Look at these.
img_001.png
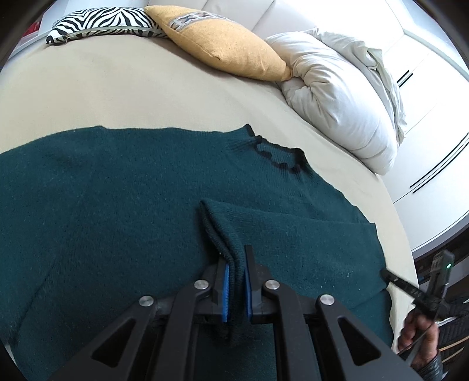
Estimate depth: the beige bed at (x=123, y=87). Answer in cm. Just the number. 15.1
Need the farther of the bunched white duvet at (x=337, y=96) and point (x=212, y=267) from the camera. bunched white duvet at (x=337, y=96)
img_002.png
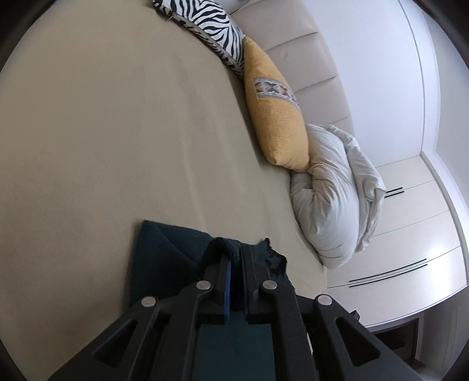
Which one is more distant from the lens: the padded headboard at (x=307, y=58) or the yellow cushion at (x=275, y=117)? padded headboard
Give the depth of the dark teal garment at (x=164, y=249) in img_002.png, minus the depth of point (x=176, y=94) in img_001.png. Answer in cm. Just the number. -5.9
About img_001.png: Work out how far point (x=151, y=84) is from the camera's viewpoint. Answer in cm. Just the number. 17.7
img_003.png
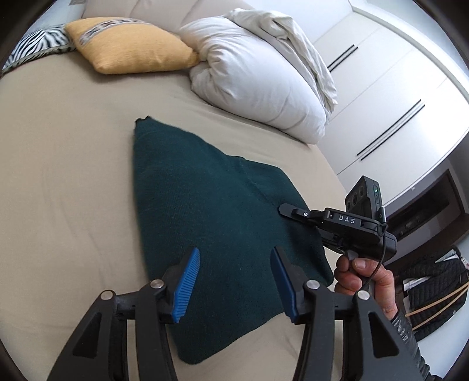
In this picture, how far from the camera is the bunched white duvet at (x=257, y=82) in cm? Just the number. 38.6
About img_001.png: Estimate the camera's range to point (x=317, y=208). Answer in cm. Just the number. 21.0
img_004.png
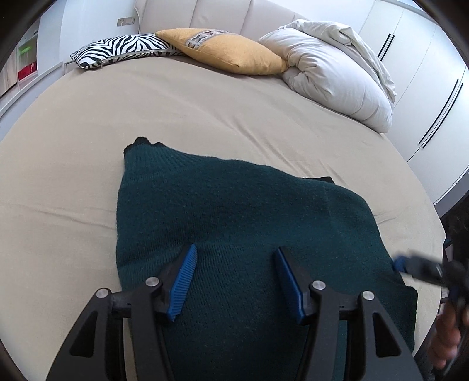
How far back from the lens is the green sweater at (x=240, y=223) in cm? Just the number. 12.4
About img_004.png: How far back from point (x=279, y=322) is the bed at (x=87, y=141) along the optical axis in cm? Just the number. 6.2
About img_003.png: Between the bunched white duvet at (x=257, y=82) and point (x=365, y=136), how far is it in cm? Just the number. 154.5
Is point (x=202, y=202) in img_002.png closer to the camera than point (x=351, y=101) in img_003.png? yes
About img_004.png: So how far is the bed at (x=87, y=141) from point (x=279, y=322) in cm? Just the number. 25.5
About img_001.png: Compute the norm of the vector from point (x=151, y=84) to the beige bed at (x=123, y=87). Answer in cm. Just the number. 3.9
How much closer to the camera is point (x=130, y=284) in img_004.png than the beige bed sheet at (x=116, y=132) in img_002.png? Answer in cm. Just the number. 3.9
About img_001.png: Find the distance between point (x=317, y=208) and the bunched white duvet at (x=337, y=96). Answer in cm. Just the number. 31.8
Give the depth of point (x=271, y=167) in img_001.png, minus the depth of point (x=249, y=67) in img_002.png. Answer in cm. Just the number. -18.6
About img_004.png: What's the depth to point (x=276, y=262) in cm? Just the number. 10.8
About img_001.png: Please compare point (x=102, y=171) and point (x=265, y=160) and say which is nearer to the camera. point (x=102, y=171)
